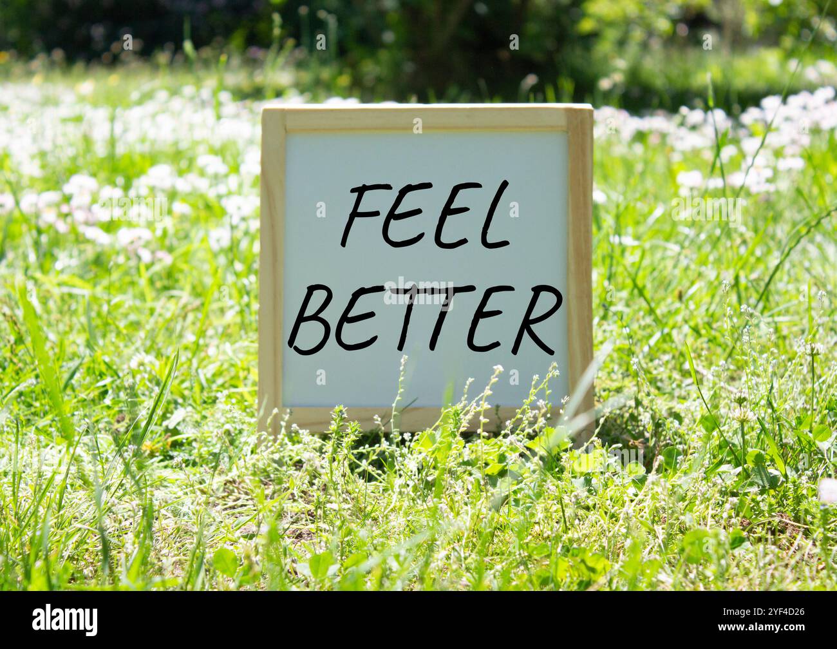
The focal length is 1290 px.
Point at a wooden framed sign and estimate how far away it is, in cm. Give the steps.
Location: (422, 257)
Endpoints: (259, 325), (590, 187)
Size in pixels = sqrt((590 - 259)^2 + (325 - 187)^2) = 359 px
Physical size ≈ 21.7 cm
Depth = focal length * physical size / size in pixels = 1290 * 21.7 / 359 = 78.0 cm
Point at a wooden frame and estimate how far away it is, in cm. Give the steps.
Location: (431, 124)
Endpoints: (260, 287), (592, 164)
Size in pixels = sqrt((592 - 260)^2 + (287 - 164)^2) = 354 px
Physical size ≈ 21.1 cm
Depth = focal length * physical size / size in pixels = 1290 * 21.1 / 354 = 76.9 cm
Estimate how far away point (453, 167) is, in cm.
77.8
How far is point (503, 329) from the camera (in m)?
0.78
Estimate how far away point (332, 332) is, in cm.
78.2
